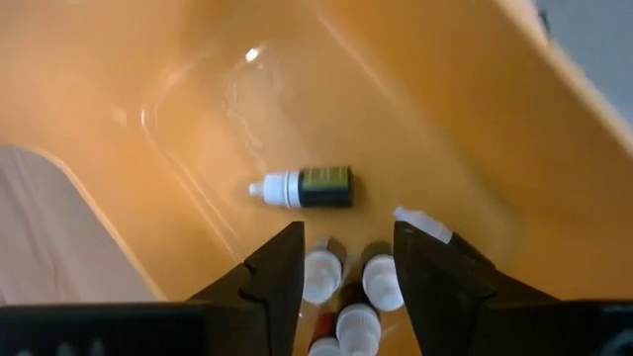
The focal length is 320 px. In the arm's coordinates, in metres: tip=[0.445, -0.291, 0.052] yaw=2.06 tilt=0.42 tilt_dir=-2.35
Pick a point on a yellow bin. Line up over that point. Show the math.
Yellow bin: pixel (475, 109)
Where the gripper would land: (356, 221)
Gap right in the image ≈ 0.044 m
Gap up in the image ≈ 0.044 m
Image right, in the arm's axes = (cos(yaw), sin(yaw)) = (cos(2.06), sin(2.06)) = (-0.470, 0.883)
Image up, in the arm's axes = (-sin(yaw), cos(yaw)) = (-0.883, -0.470)
Move = gap right × image right + gap up × image up = 0.044 × (-0.470, 0.883) + 0.044 × (-0.883, -0.470) = (-0.060, 0.018) m
Target = tip + move = (0.445, -0.291) + (-0.060, 0.018) = (0.385, -0.273) m
Length of the move = √((-0.060)² + 0.018²) = 0.063 m
Lined up already (within 0.02 m)? 0.063 ≥ 0.02, so no
